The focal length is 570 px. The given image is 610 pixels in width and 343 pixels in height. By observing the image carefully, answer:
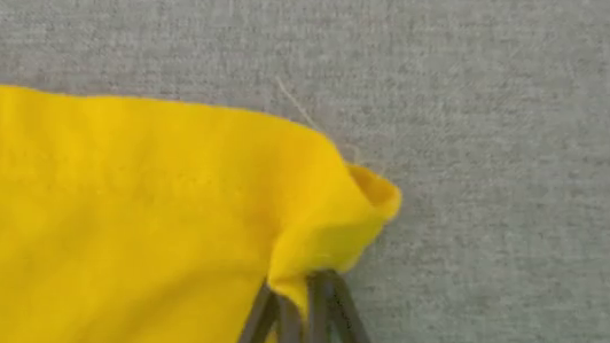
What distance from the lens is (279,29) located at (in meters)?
0.129

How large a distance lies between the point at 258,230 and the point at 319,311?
0.026 m

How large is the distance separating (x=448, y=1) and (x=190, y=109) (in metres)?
0.065

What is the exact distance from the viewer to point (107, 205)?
0.110 meters

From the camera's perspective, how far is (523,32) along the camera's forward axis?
12.9 centimetres

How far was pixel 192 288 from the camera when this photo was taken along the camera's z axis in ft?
0.339

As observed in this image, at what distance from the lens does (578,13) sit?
13.2 cm

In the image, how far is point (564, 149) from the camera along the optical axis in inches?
4.63

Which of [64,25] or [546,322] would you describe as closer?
[546,322]

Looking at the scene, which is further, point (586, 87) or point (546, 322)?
point (586, 87)

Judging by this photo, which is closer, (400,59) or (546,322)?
(546,322)

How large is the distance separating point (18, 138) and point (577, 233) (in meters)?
0.113

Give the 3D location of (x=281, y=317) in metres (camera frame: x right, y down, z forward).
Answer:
(-0.004, 0.023, 0.087)

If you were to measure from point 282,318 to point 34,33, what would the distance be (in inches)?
3.50

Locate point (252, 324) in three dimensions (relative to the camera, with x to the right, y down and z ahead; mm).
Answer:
(-8, 24, 86)

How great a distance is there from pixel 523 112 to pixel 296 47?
5.1cm

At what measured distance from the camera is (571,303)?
0.344ft

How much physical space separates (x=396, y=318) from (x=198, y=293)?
0.037 metres

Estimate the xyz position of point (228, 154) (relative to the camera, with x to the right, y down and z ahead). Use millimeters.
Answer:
(-15, -3, 110)

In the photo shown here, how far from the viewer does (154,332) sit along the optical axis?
100 millimetres

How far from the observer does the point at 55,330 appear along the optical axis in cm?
10.0
